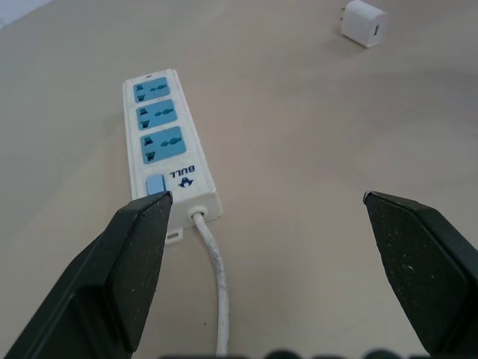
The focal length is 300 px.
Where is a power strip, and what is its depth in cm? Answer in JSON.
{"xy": [166, 158], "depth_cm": 22.5}
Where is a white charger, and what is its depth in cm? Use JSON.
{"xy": [364, 24], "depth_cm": 34.8}
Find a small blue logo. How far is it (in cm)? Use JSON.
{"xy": [187, 182], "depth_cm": 20.8}
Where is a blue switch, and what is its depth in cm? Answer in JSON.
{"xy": [154, 182], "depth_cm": 20.9}
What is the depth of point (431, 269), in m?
0.068
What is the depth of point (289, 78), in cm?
33.5
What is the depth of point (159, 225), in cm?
9.2
